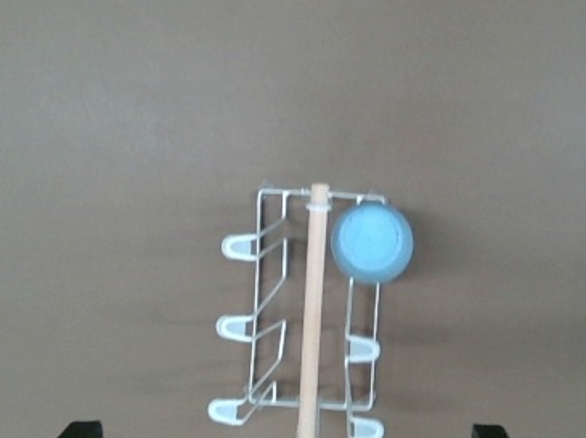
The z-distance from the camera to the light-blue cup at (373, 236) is 50 cm.
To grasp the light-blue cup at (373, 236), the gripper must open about 7 cm.
